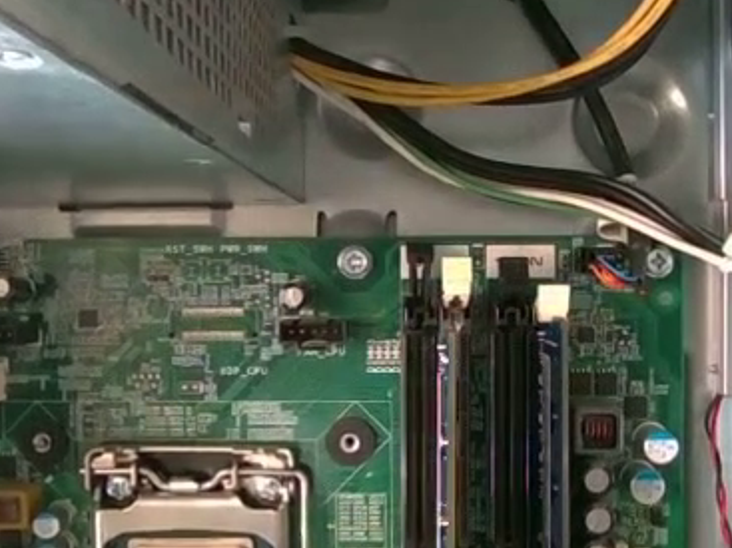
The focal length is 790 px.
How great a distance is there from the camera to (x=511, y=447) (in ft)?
0.581

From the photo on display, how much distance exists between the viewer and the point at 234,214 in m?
0.197

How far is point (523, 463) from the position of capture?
175 mm

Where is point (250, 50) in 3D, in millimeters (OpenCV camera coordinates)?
(-20, -38, 137)

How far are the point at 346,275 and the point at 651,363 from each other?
76 mm

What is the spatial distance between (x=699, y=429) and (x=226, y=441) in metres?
0.116

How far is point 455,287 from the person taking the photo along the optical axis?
173 millimetres

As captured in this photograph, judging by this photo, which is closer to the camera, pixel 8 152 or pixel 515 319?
pixel 8 152

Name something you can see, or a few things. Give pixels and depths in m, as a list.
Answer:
- white slot latch [453, 277]: 0.172 m

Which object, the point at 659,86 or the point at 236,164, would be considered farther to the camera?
the point at 659,86

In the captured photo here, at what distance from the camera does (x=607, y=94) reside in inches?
7.71

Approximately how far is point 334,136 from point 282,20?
39 mm

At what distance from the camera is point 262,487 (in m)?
0.188

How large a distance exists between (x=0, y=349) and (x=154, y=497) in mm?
52

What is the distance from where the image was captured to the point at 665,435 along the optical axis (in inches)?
6.99

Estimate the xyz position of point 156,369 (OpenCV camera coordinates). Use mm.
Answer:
(-50, 23, 193)

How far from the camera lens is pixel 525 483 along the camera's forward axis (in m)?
0.175

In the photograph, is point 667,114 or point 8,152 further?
point 667,114
